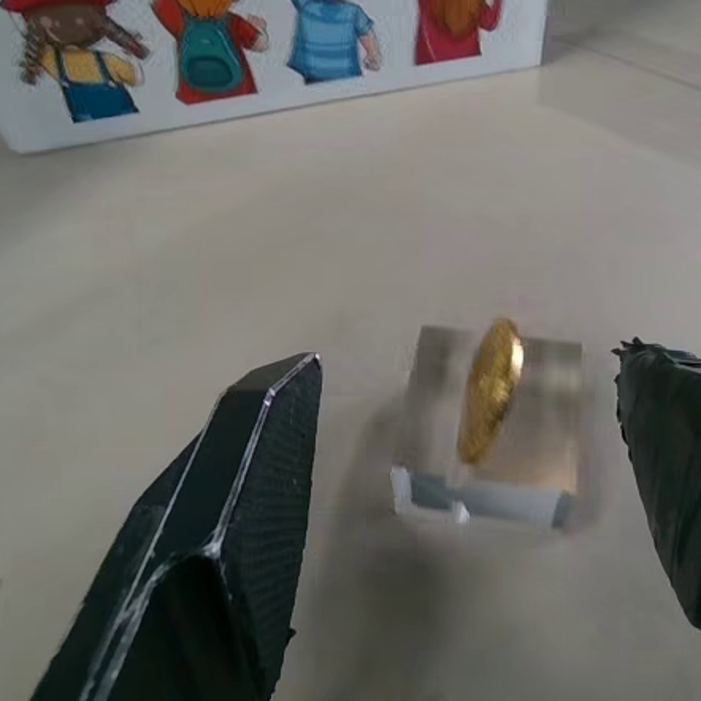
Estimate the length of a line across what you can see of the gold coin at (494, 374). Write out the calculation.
Actual span ~ 2.4 cm
Edge pixels: (467, 464), (511, 321)
Apparent span = sqrt((511 - 467)**2 + (464 - 321)**2) = 150 px
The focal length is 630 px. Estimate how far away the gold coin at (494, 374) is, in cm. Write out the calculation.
Distance = focal length * actual span / apparent span = 630 * 2.4 / 150 = 10.1 cm
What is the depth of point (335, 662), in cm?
9.2
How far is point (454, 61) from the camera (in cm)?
18.9
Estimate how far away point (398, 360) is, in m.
0.128
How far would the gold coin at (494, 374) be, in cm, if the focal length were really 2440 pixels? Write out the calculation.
Distance = focal length * actual span / apparent span = 2440 * 2.4 / 150 = 39.0 cm
